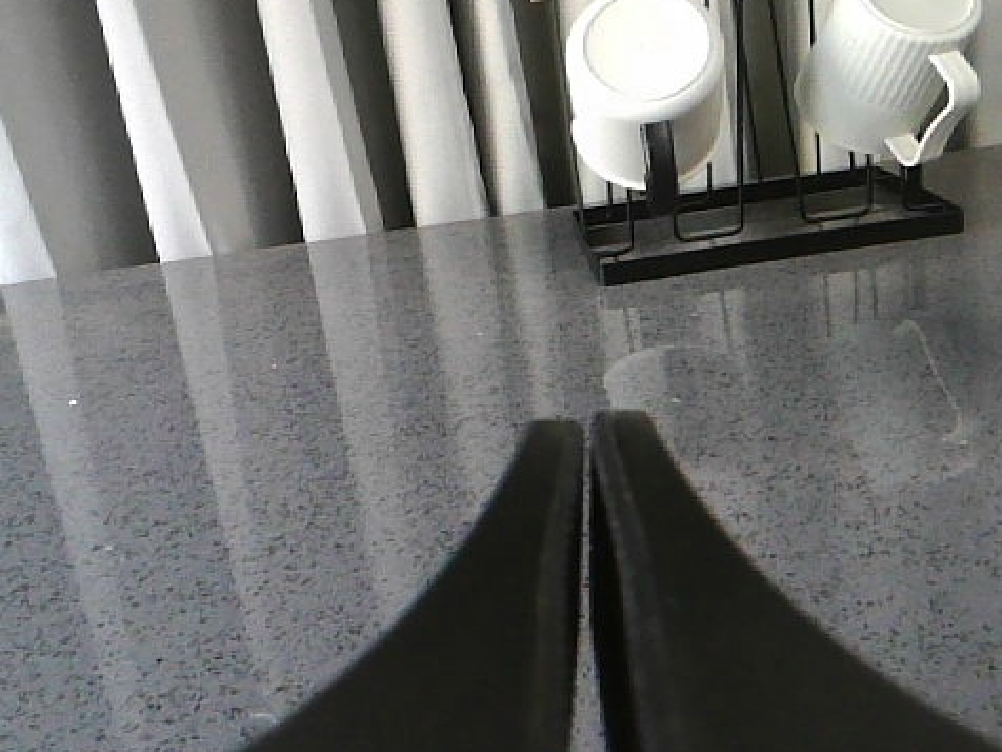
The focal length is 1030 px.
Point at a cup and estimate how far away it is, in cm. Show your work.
Location: (897, 28)
Opposite edges: (825, 21), (978, 91)
Apparent size = √((978 - 825)² + (91 - 21)²) = 168 px
True size ≈ 9.3 cm
Distance from the camera = focal length · true size / apparent size = 1030 · 9.3 / 168 = 57.0 cm
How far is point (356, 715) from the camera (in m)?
0.064
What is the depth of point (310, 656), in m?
0.316
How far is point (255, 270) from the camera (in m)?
0.710
